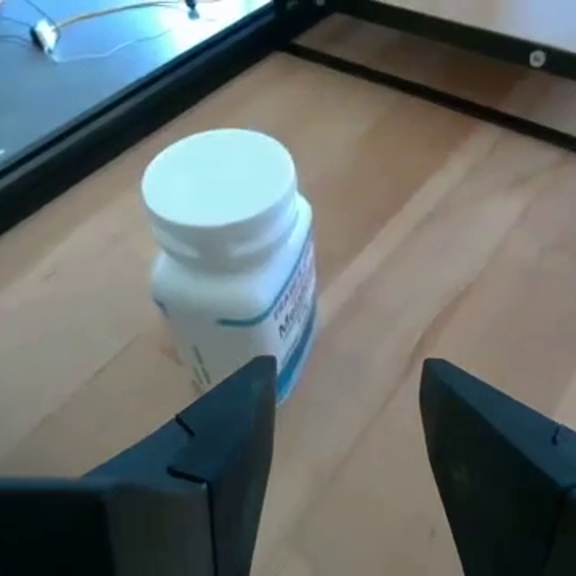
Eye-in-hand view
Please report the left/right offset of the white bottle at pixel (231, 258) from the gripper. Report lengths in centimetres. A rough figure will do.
Around 3 centimetres to the left.

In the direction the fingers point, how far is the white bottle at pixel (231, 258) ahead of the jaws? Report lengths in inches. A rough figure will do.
Still 1 inch.

